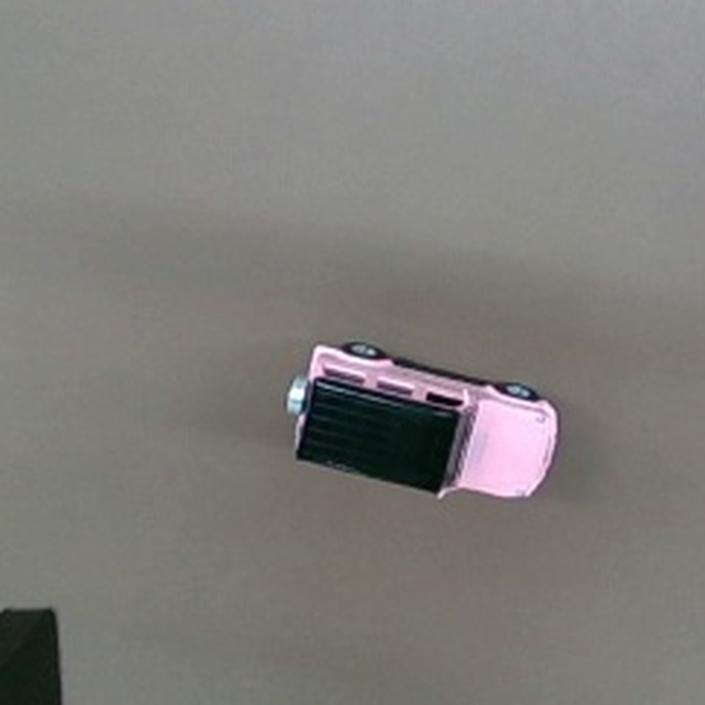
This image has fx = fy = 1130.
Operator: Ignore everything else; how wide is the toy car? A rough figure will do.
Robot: about 0.06 m
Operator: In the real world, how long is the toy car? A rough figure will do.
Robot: about 0.13 m
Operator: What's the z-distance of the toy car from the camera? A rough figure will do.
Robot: about 0.52 m
